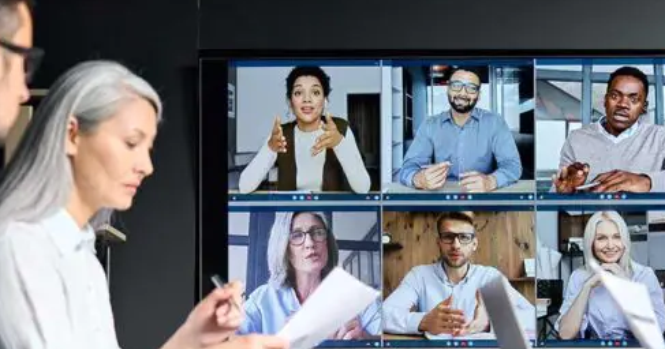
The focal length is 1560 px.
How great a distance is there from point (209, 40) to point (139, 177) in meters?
2.96

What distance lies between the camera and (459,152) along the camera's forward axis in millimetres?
5909

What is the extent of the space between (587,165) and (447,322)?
2.62 ft

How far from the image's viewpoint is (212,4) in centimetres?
613

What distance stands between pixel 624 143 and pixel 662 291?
57 cm

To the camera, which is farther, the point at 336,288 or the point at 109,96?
the point at 109,96

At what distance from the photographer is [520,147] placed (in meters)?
5.90

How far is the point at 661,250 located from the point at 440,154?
0.91m

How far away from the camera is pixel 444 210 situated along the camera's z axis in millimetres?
5899

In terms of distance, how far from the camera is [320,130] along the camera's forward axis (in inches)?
235

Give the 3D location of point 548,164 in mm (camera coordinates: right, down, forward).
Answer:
(816, -39, 5892)

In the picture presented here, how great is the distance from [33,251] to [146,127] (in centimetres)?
52

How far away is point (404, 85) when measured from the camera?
19.6 feet

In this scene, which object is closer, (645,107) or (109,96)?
(109,96)

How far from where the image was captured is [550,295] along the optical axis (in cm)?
584

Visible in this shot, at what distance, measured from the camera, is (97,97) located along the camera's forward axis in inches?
121

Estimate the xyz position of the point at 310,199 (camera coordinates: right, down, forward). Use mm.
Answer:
(-83, 96, 5940)

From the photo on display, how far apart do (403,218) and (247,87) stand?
777 millimetres

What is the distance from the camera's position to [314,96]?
598cm

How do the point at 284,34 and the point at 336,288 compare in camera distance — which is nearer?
the point at 336,288

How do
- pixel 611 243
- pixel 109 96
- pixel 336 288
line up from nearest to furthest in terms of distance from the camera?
pixel 336 288 → pixel 109 96 → pixel 611 243

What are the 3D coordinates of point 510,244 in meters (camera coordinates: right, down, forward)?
(0.67, 0.27, 5.88)

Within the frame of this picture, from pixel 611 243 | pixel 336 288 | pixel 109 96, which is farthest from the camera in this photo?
pixel 611 243
